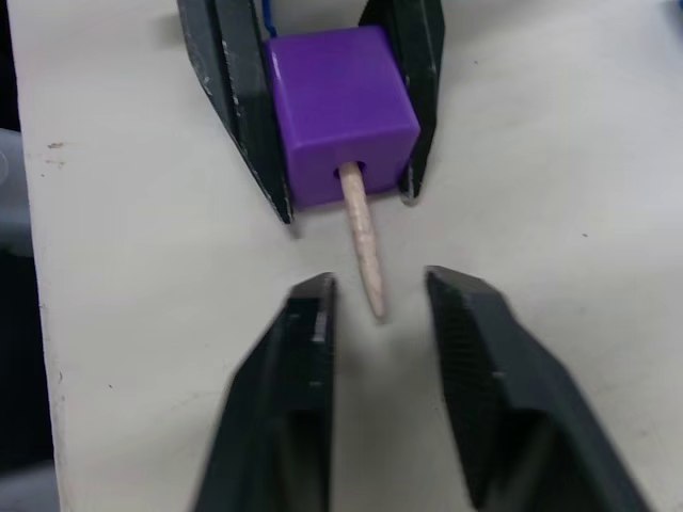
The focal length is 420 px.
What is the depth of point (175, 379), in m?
0.10
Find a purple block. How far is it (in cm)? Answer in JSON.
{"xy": [343, 101], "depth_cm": 9.1}
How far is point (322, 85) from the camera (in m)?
0.09
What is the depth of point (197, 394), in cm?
9.7
